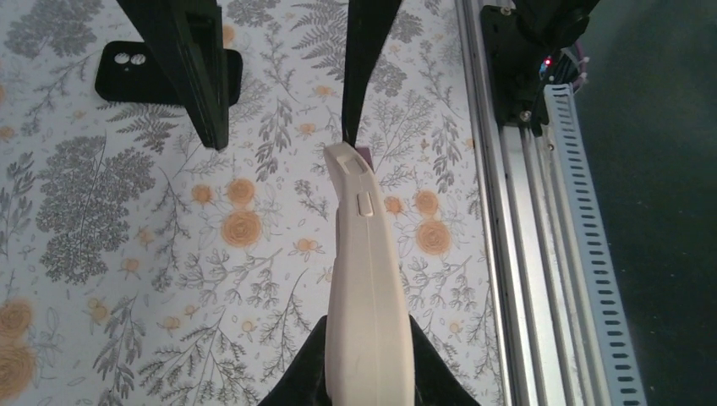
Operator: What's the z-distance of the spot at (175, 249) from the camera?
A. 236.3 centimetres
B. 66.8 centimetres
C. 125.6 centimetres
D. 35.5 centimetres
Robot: D. 35.5 centimetres
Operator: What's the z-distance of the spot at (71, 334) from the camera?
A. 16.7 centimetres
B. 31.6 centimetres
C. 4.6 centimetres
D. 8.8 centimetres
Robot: B. 31.6 centimetres
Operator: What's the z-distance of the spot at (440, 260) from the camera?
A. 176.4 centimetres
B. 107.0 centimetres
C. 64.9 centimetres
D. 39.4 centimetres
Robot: D. 39.4 centimetres
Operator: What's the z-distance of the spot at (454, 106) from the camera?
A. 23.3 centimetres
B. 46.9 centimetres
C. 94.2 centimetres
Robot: B. 46.9 centimetres
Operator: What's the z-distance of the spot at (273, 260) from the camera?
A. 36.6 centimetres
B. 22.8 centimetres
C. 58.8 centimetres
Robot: A. 36.6 centimetres
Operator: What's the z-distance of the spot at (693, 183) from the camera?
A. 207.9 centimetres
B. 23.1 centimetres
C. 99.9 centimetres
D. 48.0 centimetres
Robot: D. 48.0 centimetres
